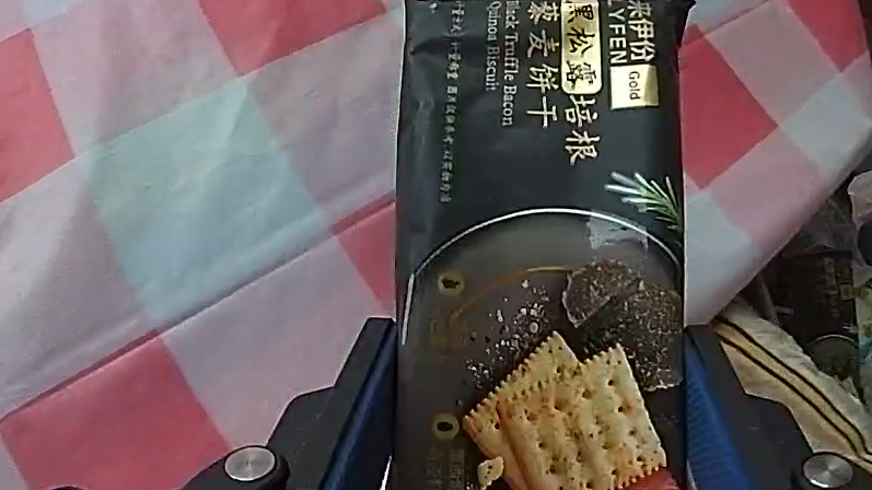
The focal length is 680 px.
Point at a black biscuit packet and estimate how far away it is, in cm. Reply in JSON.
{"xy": [538, 467], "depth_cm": 9.9}
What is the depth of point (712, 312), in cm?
20.9
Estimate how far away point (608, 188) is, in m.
0.113
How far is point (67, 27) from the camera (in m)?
0.172
